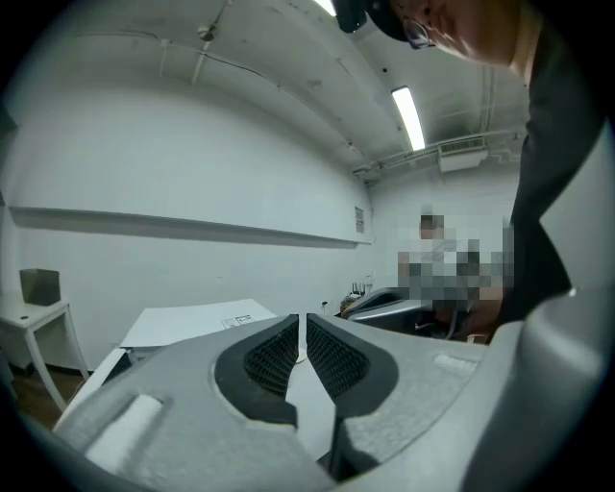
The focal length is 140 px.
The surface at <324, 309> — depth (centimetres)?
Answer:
225.0 centimetres
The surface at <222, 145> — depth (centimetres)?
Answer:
117.4 centimetres
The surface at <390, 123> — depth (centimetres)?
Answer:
182.5 centimetres
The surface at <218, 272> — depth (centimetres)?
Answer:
124.9 centimetres
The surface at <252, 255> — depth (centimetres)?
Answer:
148.9 centimetres
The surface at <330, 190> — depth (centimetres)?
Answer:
231.3 centimetres
